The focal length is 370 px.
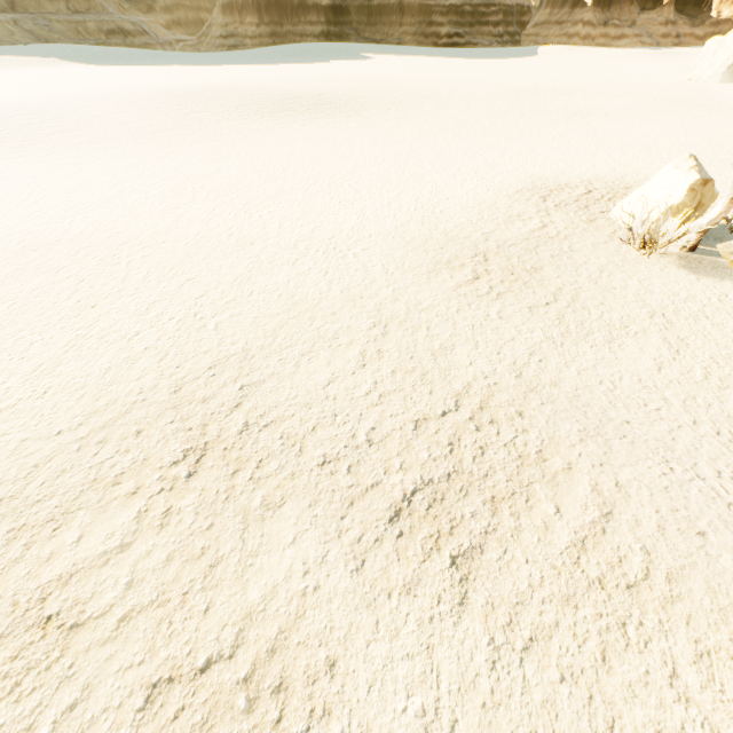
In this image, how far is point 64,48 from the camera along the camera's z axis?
5238cm

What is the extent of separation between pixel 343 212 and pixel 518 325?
652 cm

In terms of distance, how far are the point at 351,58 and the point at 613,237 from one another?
223 feet

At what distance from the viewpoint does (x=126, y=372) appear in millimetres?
5793

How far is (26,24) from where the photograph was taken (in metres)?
56.0

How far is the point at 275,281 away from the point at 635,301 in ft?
23.9

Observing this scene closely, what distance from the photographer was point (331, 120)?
2095 centimetres

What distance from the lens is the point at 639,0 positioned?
68875 millimetres

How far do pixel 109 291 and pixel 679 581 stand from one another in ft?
32.7

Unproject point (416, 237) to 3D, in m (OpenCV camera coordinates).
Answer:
(1.28, -3.32, 9.43)

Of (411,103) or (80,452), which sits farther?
(411,103)

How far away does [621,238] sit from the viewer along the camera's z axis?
853 cm

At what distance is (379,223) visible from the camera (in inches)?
397

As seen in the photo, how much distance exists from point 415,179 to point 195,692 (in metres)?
14.0

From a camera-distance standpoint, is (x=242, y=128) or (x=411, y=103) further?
(x=411, y=103)

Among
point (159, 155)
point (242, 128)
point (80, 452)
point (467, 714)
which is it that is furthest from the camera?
point (242, 128)

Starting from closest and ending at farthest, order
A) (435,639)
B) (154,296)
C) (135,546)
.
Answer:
(435,639)
(135,546)
(154,296)

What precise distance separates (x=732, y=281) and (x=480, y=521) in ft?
27.3

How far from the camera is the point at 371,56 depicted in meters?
60.9

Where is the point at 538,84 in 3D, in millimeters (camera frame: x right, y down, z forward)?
(15697, -25709, 33375)

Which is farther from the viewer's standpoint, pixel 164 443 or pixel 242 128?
pixel 242 128

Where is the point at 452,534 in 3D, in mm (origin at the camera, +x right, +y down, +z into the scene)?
(930, 1804, 3941)

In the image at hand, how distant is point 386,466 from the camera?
179 inches
